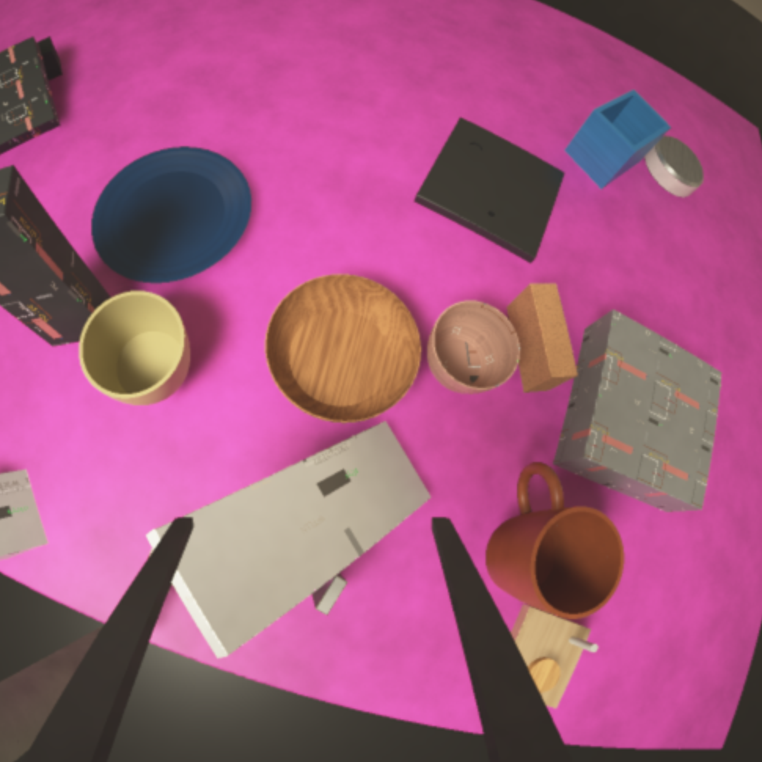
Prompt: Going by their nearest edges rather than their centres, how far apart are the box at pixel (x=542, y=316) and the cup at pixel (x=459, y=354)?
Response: about 2.5 cm

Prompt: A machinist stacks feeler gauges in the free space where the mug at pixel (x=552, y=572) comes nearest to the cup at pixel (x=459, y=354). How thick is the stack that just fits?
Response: about 6.7 cm

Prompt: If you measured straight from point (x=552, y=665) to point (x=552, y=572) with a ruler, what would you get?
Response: about 8.5 cm

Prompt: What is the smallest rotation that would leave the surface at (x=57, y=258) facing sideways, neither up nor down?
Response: about 0 deg

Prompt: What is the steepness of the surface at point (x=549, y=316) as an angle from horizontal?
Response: about 0 deg

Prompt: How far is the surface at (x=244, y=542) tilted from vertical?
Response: about 48 deg

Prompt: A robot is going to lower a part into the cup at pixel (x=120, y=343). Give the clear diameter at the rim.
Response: about 8.1 cm

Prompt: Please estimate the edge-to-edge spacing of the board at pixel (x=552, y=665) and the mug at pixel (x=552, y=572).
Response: about 0.8 cm

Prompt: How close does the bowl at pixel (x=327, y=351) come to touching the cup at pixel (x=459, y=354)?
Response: about 0.6 cm

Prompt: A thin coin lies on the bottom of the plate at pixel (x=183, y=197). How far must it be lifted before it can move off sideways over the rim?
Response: about 0.9 cm

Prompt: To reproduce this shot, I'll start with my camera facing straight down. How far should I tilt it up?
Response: about 18 deg

